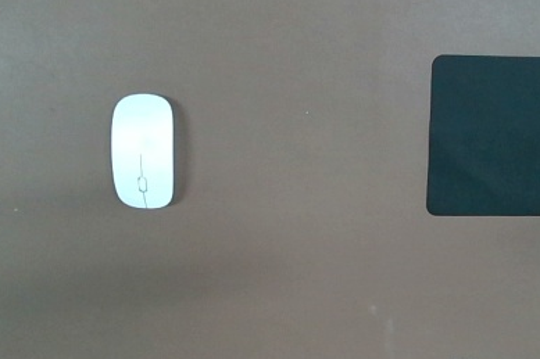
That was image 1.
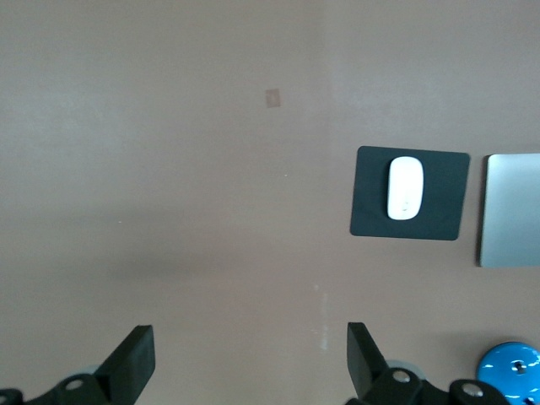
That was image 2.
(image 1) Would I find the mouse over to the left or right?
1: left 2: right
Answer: 1: left
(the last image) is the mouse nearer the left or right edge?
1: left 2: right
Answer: 2: right
